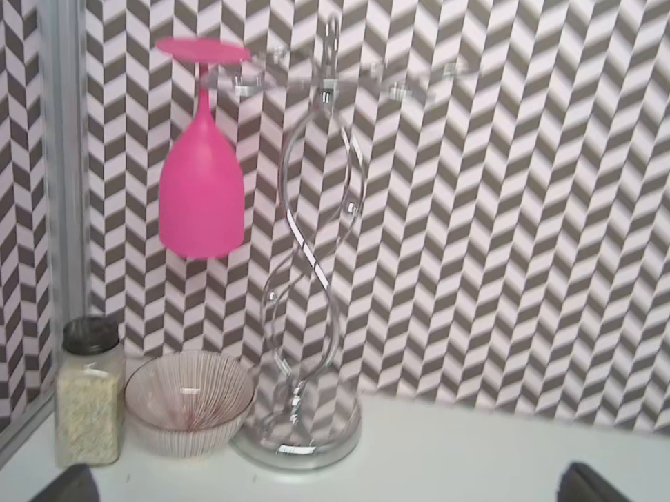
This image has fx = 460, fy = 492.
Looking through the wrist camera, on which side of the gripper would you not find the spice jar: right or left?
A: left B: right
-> B
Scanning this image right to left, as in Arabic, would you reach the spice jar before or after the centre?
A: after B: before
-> A
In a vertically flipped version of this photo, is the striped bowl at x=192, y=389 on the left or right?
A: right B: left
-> B
